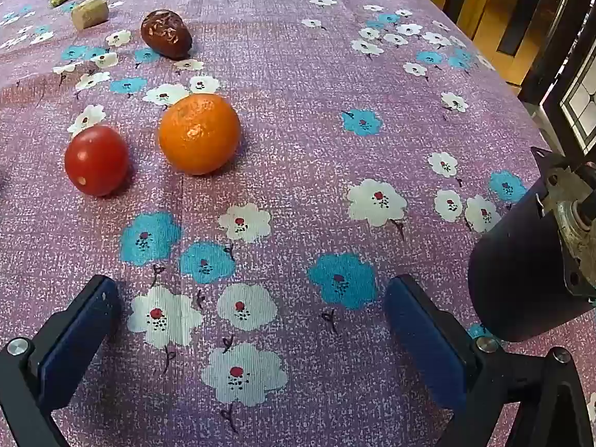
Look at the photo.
**Question:** Where should a robot be, left or right of the tomato at (97,163), to pull it away from the side edge of the picture it's nearest?
**Answer:** right

**Question:** Sweeping sideways from the photo's centre, which direction gets you to the orange at (200,128) before you hit the edge, right or left?
**Answer:** left

**Question:** If the image were mirrored left-to-right, which side would the orange at (200,128) be on relative to the tomato at (97,163), right or left?
**Answer:** left

